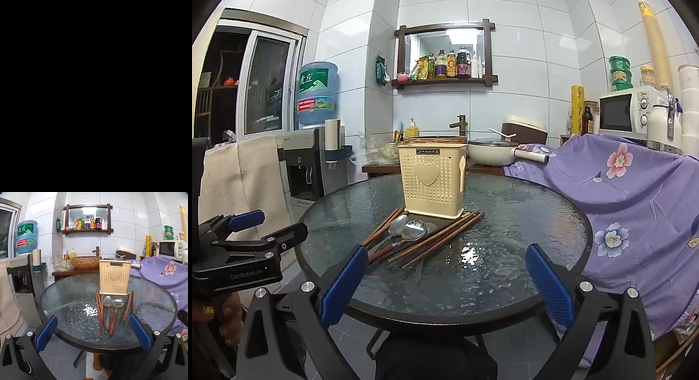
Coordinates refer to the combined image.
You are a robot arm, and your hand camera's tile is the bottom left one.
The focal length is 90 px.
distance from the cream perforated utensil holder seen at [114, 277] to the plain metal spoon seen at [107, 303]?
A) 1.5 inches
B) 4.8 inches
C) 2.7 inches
B
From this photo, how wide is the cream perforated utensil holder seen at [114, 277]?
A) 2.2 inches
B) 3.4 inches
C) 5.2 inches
C
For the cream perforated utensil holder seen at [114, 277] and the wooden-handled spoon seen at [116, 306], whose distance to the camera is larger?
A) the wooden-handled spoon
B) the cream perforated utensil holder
B
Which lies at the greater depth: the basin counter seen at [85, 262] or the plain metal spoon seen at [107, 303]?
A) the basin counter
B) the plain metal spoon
A
